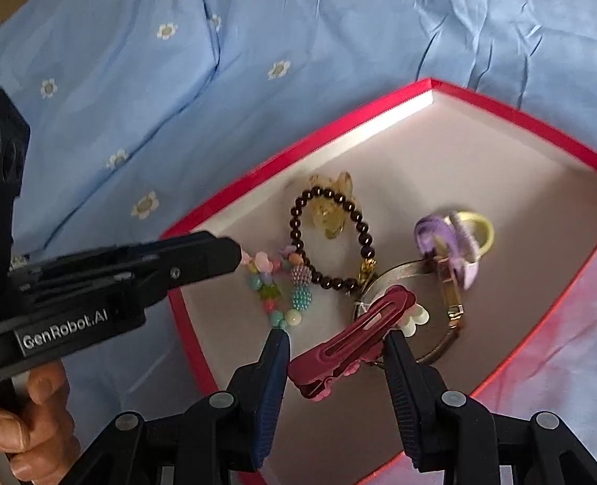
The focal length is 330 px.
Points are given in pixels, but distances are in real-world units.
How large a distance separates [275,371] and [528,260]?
152 mm

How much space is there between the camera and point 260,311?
196 mm

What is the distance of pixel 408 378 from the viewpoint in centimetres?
8.4

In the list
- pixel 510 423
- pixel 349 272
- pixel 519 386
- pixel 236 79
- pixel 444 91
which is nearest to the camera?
pixel 510 423

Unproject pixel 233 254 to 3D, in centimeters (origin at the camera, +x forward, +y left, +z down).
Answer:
(16.8, 3.4, 0.6)

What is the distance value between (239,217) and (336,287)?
0.372 feet

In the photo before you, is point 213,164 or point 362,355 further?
point 213,164

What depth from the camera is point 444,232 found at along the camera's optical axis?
0.135 metres

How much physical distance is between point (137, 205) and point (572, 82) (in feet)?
1.832

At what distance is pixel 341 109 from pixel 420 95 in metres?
0.109

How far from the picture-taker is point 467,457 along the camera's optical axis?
5.0 centimetres

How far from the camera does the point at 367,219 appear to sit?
0.215 meters

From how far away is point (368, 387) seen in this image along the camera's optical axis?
0.144 meters

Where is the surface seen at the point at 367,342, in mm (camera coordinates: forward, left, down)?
(119, -26, 39)

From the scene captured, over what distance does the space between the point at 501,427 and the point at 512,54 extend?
15.75 inches

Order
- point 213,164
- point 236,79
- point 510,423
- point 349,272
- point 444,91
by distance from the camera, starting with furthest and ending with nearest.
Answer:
1. point 236,79
2. point 213,164
3. point 444,91
4. point 349,272
5. point 510,423

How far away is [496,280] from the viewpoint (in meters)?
0.153

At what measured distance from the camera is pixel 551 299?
0.428 feet

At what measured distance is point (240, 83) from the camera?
551 mm

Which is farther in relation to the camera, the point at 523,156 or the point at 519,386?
the point at 523,156

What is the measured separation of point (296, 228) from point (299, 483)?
156 mm

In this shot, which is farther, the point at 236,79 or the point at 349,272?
the point at 236,79

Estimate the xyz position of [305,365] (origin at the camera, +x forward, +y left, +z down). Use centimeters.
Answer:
(11.8, -0.2, 4.7)
